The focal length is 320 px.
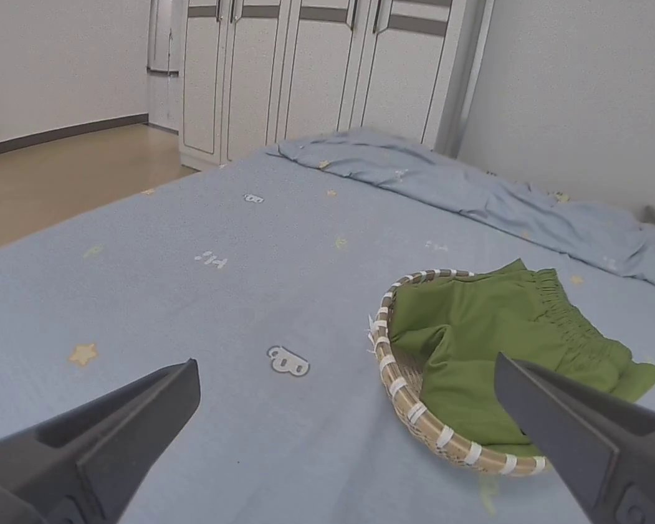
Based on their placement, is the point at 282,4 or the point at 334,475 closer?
the point at 334,475

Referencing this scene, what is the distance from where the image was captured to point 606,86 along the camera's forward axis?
1109 millimetres

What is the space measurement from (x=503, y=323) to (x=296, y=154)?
80.4cm

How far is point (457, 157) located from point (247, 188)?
1365 mm

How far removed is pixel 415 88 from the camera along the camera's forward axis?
1.155 m

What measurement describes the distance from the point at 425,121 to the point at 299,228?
35.06 inches

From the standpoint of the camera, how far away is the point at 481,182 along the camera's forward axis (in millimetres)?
847

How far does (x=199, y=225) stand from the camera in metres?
0.587

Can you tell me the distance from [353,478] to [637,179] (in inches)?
77.06

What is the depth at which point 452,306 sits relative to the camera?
406 millimetres

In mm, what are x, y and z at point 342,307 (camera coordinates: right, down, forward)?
(21, 65, 464)

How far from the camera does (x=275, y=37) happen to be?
130.9 centimetres

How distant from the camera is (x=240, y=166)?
873mm

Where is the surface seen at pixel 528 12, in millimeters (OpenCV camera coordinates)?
(1003, -1208, 1119)

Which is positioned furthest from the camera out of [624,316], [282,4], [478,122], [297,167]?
[478,122]

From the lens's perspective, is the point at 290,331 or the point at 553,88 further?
the point at 553,88

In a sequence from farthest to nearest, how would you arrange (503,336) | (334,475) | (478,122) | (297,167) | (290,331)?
(478,122) → (297,167) → (290,331) → (503,336) → (334,475)

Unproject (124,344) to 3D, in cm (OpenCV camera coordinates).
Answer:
(-23.6, 10.3, 34.5)

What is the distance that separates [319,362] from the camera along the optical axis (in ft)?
1.238

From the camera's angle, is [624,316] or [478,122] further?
[478,122]

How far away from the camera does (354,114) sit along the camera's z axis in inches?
52.30

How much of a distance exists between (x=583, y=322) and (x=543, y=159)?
1.524 m

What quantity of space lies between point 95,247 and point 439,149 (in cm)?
135.5
